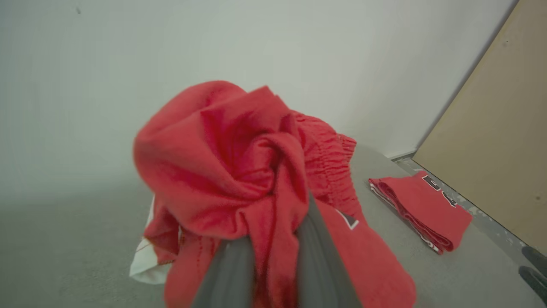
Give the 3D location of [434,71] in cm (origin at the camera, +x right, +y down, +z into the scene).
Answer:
(67.1, -38.2, 82.9)

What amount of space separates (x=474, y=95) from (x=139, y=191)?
1394 millimetres

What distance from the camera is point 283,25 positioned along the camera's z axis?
0.429m

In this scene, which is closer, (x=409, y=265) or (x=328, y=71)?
(x=409, y=265)

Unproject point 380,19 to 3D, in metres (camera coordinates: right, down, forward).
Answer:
(0.292, -0.392, 0.543)

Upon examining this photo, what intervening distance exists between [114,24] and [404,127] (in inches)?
44.89

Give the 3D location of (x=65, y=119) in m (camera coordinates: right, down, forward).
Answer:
(-0.353, -0.075, 0.335)

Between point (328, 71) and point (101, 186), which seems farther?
point (328, 71)

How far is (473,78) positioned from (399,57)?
0.603m

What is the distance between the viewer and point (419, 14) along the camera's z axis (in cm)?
59.8

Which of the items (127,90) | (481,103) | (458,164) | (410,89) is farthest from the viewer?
(458,164)

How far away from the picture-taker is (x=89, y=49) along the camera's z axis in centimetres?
30.1

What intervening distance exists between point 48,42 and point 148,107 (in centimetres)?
15.9

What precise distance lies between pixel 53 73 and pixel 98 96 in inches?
2.45

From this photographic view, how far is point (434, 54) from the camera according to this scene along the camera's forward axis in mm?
756

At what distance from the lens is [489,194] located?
97.3 centimetres

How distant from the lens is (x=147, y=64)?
13.85 inches

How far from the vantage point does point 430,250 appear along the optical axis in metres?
0.359

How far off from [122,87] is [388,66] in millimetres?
747

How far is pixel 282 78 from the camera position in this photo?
0.507 m

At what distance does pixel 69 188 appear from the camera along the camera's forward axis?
1.313 ft

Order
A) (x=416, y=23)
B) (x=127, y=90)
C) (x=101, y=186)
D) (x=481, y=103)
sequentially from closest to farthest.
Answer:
(x=127, y=90) → (x=101, y=186) → (x=416, y=23) → (x=481, y=103)

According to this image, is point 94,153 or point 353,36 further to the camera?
point 353,36
